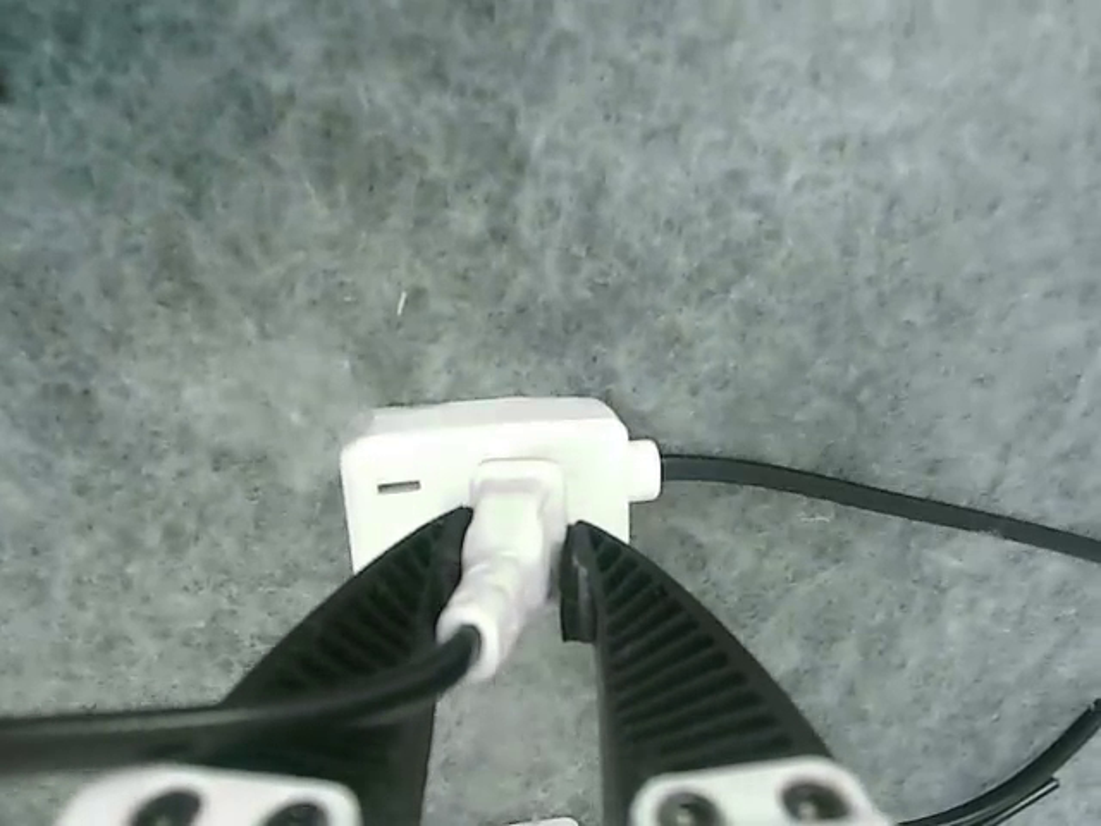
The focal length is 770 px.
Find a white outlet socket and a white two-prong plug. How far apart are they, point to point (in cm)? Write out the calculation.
White outlet socket: pixel (480, 460), depth ≈ 12.7 cm
White two-prong plug: pixel (510, 558), depth ≈ 10.8 cm
Offset in the image plane ≈ 1.4 cm
Depth offset = 12.7 - 10.8 = 1.9 cm
Straight-line distance = √(offset in the image plane² + depth offset²) = √(1.4² + 1.9²) = 2.4 cm
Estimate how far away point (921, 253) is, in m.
0.143
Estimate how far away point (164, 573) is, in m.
0.147
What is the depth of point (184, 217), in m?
0.124
